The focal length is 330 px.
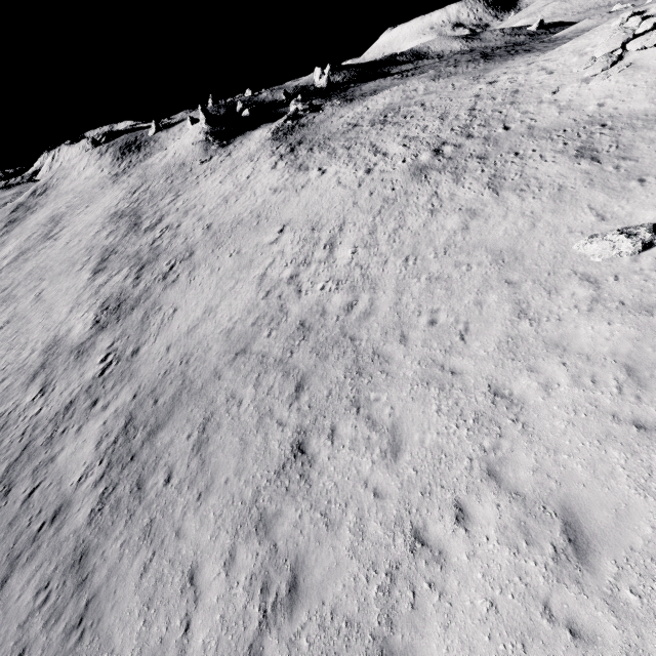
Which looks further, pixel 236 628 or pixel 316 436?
pixel 316 436

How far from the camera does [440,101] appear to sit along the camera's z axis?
27719mm

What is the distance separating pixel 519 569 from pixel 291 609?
477 centimetres

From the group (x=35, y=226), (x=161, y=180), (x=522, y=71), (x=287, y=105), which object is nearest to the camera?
(x=522, y=71)

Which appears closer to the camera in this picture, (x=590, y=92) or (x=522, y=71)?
(x=590, y=92)

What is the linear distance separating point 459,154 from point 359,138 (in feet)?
40.8

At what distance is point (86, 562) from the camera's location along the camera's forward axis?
31.3ft

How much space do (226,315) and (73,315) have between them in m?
13.8

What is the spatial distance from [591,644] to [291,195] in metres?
26.0

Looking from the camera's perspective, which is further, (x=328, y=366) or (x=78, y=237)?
(x=78, y=237)

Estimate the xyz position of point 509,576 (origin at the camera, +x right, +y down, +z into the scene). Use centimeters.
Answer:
(341, 467, 616)

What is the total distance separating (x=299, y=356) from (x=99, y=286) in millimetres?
20511

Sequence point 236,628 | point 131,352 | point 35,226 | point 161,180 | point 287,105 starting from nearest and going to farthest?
1. point 236,628
2. point 131,352
3. point 161,180
4. point 35,226
5. point 287,105

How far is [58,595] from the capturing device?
9.04 m

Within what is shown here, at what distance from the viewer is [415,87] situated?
35.7m

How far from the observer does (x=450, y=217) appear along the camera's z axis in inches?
611

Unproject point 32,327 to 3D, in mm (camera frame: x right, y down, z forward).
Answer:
(-21412, -37, 23750)

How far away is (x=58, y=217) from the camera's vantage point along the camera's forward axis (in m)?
50.8

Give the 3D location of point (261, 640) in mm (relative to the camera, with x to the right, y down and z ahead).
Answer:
(-1398, 6601, 6938)

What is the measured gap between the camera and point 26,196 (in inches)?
2822

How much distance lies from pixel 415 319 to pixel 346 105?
41225mm

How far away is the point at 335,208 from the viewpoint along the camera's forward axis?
68.8 ft

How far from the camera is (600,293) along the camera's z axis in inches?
380
